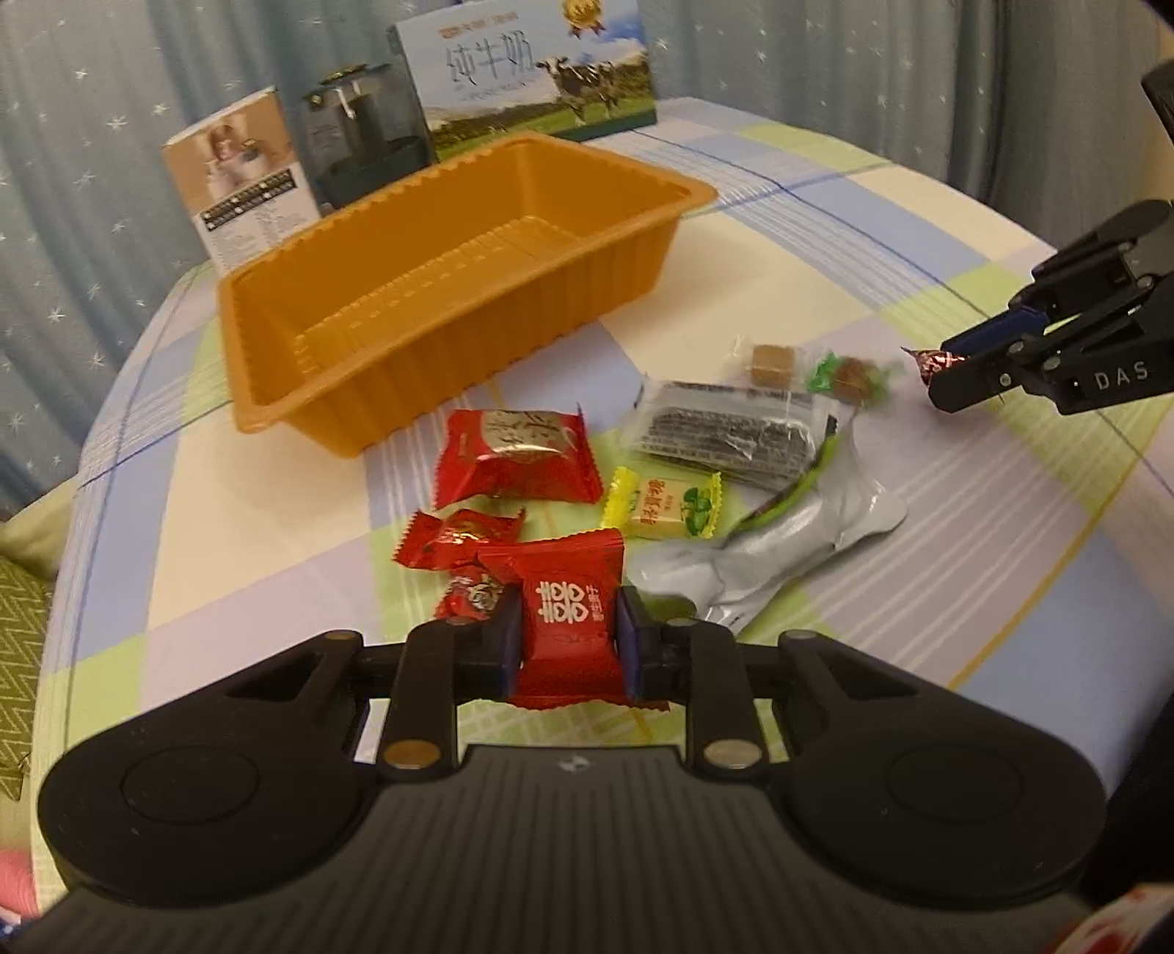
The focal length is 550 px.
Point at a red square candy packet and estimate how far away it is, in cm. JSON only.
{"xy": [566, 624], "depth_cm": 13.4}
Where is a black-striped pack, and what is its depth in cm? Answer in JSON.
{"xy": [727, 434], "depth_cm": 21.0}
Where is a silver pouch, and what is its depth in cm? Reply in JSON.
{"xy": [771, 558], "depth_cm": 17.1}
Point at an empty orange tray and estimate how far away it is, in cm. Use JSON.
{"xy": [412, 353], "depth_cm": 23.7}
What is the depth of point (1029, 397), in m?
0.213
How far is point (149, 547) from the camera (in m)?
0.254
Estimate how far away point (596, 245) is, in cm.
24.5
